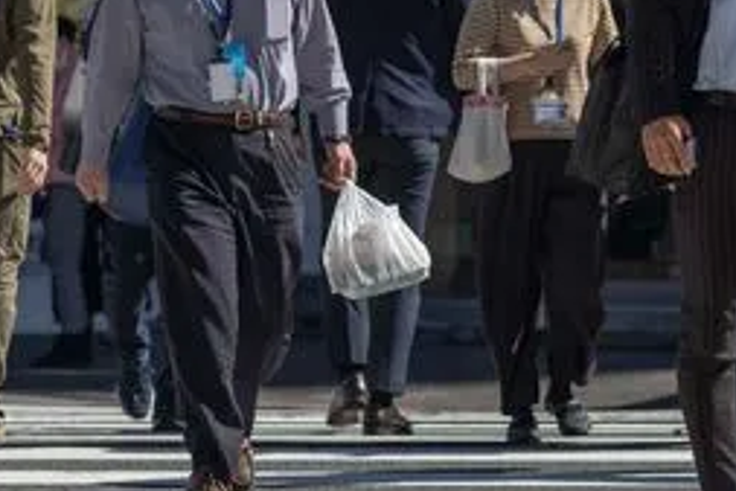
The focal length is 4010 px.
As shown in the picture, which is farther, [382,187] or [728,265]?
[382,187]

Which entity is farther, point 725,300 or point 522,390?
point 522,390

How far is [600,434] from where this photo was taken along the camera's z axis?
13.1 m

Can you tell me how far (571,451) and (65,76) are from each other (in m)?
4.43

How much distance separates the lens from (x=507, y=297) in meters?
12.7

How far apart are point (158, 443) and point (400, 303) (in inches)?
38.1

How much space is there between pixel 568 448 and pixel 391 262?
125 centimetres

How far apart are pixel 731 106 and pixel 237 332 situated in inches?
82.3

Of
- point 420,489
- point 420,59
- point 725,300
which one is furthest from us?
point 420,59

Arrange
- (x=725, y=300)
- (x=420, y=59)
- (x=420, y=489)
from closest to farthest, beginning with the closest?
(x=725, y=300) → (x=420, y=489) → (x=420, y=59)

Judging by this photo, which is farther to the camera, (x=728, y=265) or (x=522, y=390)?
(x=522, y=390)

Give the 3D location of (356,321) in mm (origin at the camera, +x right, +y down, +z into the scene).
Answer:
(-38, 248, 13171)

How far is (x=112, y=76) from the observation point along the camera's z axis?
401 inches

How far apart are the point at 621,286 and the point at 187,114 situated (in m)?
10.6

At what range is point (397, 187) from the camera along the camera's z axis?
513 inches

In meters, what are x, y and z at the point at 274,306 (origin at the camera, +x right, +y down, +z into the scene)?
(-0.24, 0.16, 10.23)

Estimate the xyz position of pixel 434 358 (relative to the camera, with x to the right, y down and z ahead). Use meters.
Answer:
(0.30, 0.51, 18.16)

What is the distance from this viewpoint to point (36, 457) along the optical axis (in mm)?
11801

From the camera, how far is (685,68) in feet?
27.9

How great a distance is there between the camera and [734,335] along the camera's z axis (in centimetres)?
856

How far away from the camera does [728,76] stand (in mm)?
8454

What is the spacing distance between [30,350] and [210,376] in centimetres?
865

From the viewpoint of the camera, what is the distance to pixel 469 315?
20.5 metres
